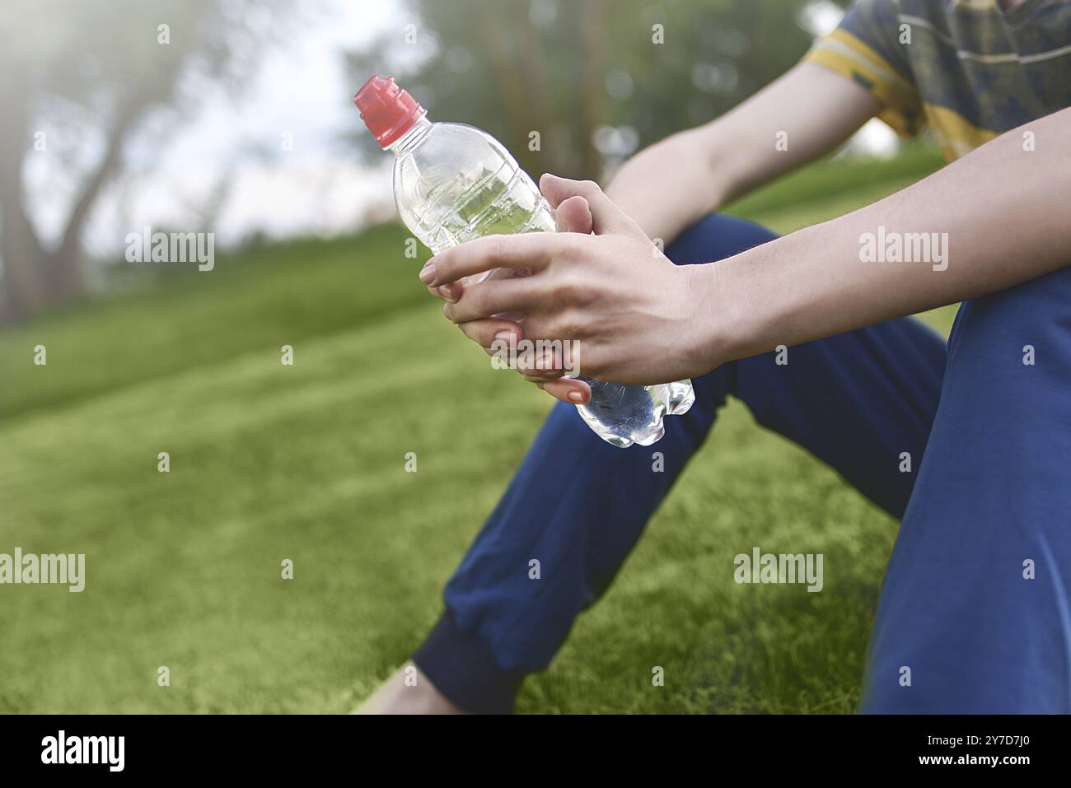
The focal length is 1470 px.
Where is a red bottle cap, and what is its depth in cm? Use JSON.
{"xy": [386, 109], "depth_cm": 89.7}
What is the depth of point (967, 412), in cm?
79.2
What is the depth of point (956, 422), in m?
0.794
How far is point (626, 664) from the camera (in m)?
1.291
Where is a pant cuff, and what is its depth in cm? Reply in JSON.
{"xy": [466, 669], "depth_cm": 105.5}
